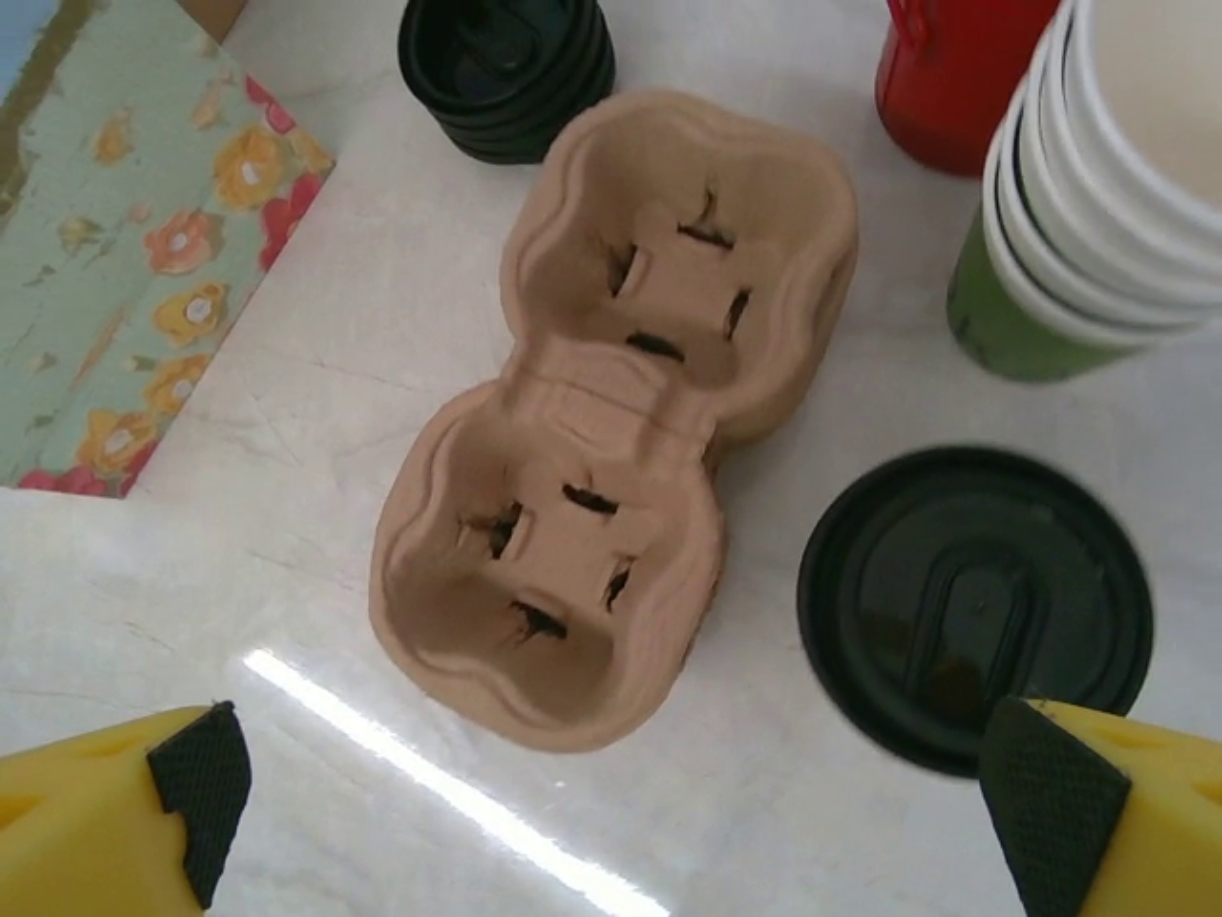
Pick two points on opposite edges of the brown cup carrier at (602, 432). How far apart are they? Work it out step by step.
True size ~ 20.9 cm
Edge pixels: (472, 719), (745, 119)
Size in pixels = sqrt((745 - 472)**2 + (719 - 119)**2) = 659 px
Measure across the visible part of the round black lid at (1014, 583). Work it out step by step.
True size ~ 8.6 cm
Edge pixels: (814, 666), (1125, 539)
Size in pixels = sqrt((1125 - 814)**2 + (666 - 539)**2) = 336 px
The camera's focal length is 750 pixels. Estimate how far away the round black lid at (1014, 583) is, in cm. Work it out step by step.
Depth = focal length * true size / size in pixels = 750 * 8.6 / 336 = 19.2 cm
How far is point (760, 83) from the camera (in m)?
0.351
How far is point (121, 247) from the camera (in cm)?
31.0
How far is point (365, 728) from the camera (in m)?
0.344
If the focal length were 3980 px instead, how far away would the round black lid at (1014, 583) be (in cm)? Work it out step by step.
Depth = focal length * true size / size in pixels = 3980 * 8.6 / 336 = 101.9 cm
